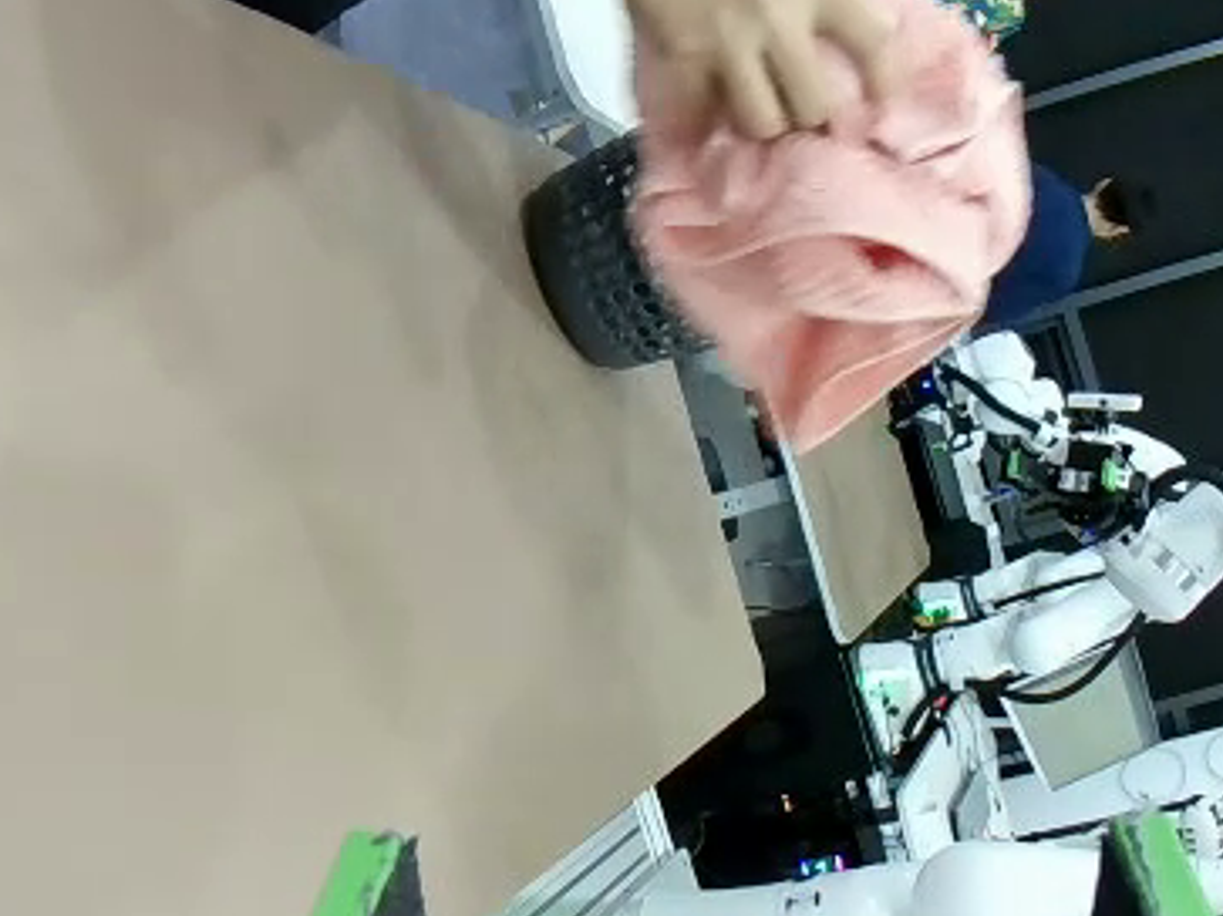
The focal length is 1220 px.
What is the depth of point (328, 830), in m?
0.59
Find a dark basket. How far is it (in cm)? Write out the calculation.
Pixel: (611, 308)
Edges: (570, 165), (639, 366)
Span in pixels = sqrt((639 - 570)^2 + (366 - 165)^2) = 213 px
Actual span ≈ 19.2 cm
Distance from the camera = focal length * actual span / span in pixels = 1220 * 19.2 / 213 = 110.0 cm
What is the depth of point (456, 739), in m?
0.73
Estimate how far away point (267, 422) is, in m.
0.63
